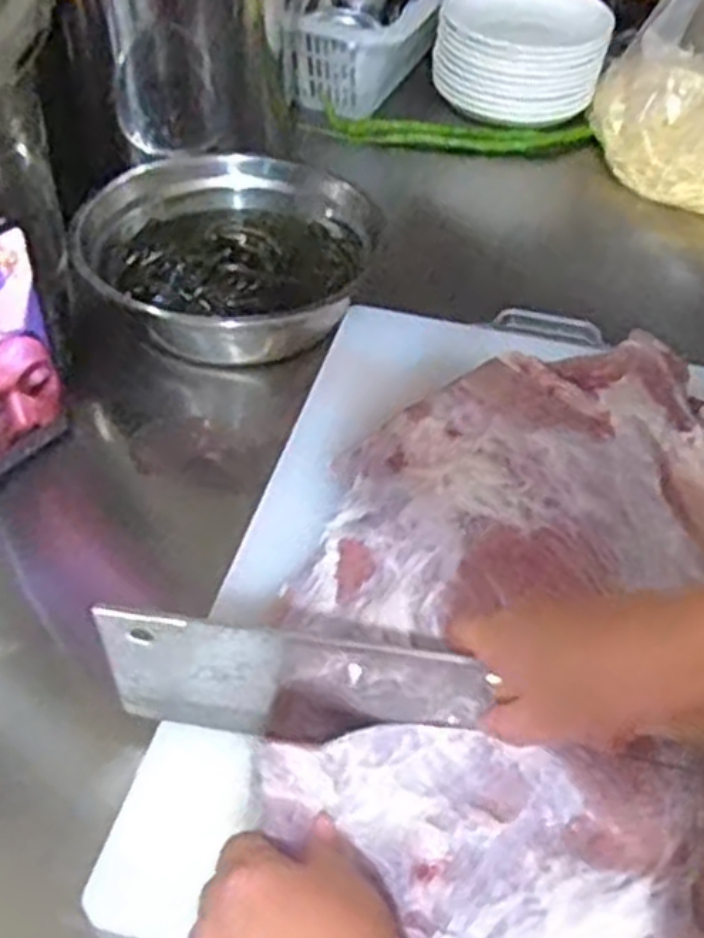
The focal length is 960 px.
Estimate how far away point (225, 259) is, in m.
0.71
